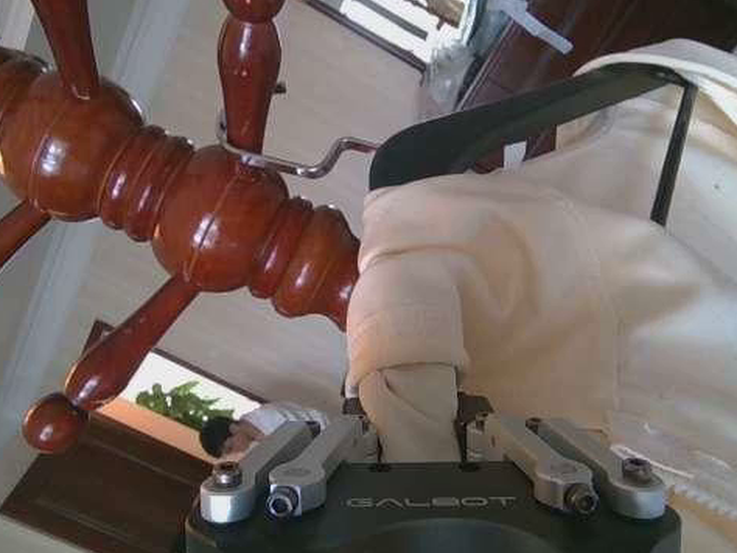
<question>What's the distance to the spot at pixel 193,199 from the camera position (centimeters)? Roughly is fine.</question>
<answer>About 35 cm.</answer>
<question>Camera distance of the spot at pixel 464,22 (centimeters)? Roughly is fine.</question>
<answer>About 281 cm.</answer>
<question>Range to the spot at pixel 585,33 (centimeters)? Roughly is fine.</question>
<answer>About 265 cm.</answer>
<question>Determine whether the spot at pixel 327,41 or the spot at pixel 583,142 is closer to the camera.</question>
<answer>The spot at pixel 583,142.</answer>
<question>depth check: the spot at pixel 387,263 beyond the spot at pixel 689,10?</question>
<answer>No.</answer>
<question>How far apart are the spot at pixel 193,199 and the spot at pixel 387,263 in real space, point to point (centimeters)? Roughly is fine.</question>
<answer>About 16 cm.</answer>
